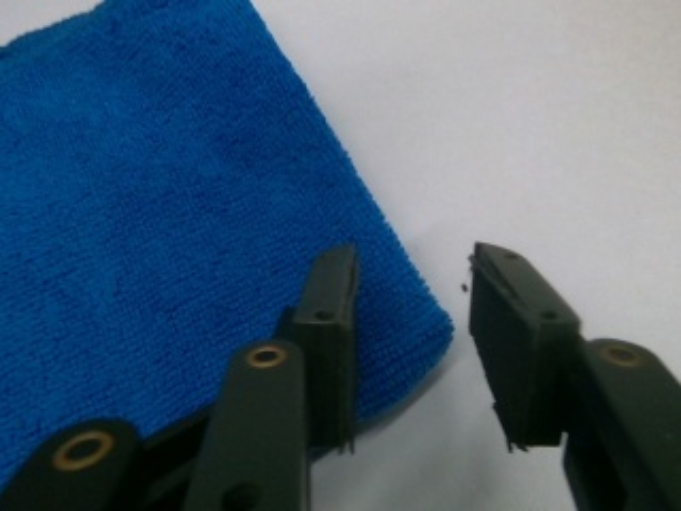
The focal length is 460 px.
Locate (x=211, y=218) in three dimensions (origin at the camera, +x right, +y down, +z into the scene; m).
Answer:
(-0.033, -0.010, 0.120)

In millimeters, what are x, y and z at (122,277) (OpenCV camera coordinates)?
(-52, 5, 113)

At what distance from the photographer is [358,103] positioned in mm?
163

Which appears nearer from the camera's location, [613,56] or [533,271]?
[533,271]

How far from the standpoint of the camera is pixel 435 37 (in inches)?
6.89

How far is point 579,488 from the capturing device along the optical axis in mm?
63

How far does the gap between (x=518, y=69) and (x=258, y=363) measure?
0.498 feet

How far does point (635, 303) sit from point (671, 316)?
1.0 centimetres

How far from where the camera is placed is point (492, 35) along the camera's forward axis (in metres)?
0.17

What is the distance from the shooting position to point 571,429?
6.6 centimetres

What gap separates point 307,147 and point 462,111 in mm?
65

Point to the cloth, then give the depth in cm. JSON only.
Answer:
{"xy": [128, 213], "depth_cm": 12.3}

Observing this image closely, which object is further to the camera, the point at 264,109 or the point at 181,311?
the point at 264,109

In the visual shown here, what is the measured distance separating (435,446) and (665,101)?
0.14 metres

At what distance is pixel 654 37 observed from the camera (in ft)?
0.56

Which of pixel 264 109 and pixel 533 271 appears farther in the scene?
pixel 264 109

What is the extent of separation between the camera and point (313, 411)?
2.85 inches

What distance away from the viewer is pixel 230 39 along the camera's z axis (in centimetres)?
14.2
